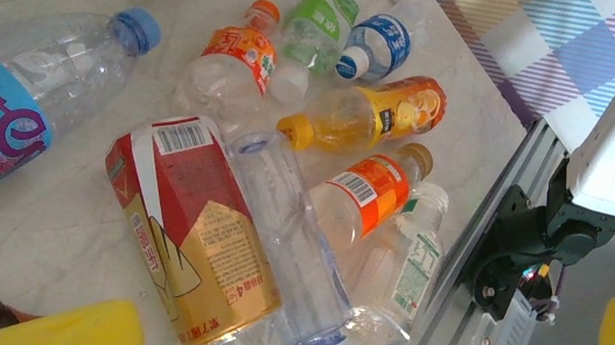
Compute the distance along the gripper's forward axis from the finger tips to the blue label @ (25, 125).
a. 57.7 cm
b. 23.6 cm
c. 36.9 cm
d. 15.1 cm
d
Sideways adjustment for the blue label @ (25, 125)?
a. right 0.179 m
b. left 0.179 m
b
